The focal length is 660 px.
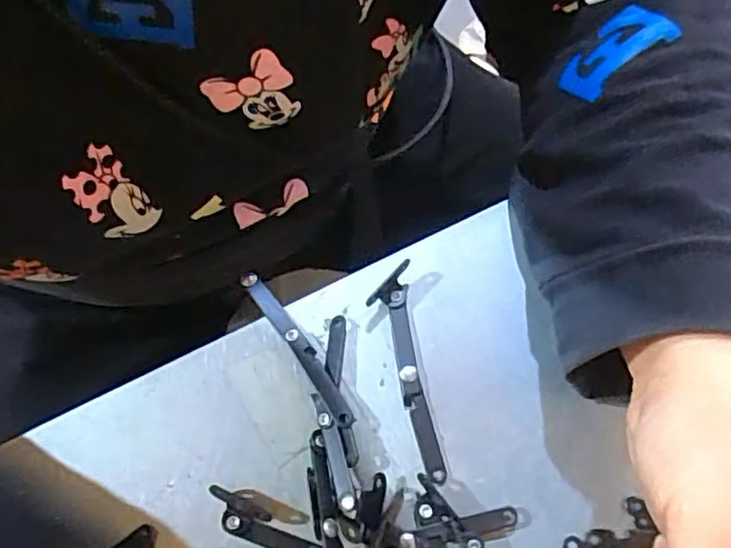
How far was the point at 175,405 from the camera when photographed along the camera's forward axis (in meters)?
0.30

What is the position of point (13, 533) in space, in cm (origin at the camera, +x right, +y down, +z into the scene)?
(-13.0, 9.6, 23.9)

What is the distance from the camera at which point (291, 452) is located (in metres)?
0.30

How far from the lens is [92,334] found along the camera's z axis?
0.45m

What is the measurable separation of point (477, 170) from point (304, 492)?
0.32 meters

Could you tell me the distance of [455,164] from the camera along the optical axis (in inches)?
21.15

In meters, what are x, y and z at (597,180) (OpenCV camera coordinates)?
(0.096, -0.039, 0.280)

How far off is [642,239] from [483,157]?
11.34 inches

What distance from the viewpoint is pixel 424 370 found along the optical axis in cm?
31.1

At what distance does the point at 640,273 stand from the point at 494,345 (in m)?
0.09

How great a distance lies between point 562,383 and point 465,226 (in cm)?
8.8

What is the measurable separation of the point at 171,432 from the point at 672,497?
0.668 feet

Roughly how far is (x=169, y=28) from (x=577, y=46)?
0.18 meters

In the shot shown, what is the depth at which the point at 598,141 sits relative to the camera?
28.4cm

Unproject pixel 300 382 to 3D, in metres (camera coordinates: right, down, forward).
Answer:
(-0.030, 0.050, 0.305)

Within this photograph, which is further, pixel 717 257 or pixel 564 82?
pixel 564 82

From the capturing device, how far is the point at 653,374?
23.1 cm

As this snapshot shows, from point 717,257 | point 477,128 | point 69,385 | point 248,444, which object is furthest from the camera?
point 477,128

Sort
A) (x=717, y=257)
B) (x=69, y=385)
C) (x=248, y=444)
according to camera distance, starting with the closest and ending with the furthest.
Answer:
(x=717, y=257)
(x=248, y=444)
(x=69, y=385)

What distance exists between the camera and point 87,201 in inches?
11.58

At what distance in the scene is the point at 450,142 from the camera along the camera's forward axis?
537 millimetres

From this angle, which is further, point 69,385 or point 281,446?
point 69,385
